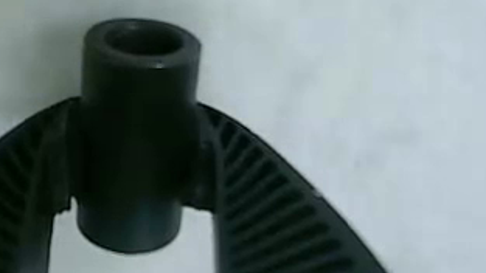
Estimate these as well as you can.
1. Give me the longest visible dimension of the black sleeve near [142, 72].
Approximately 4.4 centimetres.
2. What's the range from the camera to the black sleeve near [142, 72]?
Approximately 11.7 centimetres.
3. Let's figure out how wide the black sleeve near [142, 72] is.
Approximately 2.2 centimetres.
